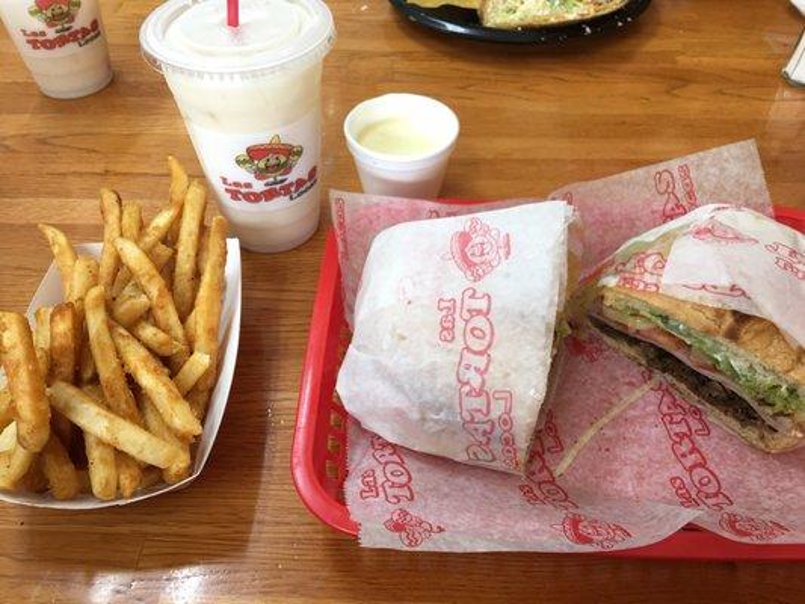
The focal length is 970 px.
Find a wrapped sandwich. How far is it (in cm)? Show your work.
Location: (461, 331)
Opposite edges: (413, 446), (515, 207)
Size in pixels = sqrt((515 - 413)**2 + (446 - 207)**2) = 260 px
True size ~ 13.4 cm
Depth = focal length * true size / size in pixels = 970 * 13.4 / 260 = 50.0 cm
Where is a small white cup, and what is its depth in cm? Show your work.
Location: (402, 165)
Opposite edges: (402, 197), (404, 94)
Size in pixels = sqrt((404 - 402)**2 + (197 - 94)**2) = 103 px
True size ~ 6.4 cm
Depth = focal length * true size / size in pixels = 970 * 6.4 / 103 = 60.3 cm
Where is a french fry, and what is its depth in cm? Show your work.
Location: (210, 301)
Opposite edges: (203, 390), (218, 216)
Size in pixels = sqrt((218 - 203)**2 + (390 - 216)**2) = 175 px
True size ~ 9.0 cm
Depth = focal length * true size / size in pixels = 970 * 9.0 / 175 = 49.9 cm
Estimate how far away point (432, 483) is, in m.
0.500
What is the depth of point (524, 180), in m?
0.672
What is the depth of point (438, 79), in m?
0.781
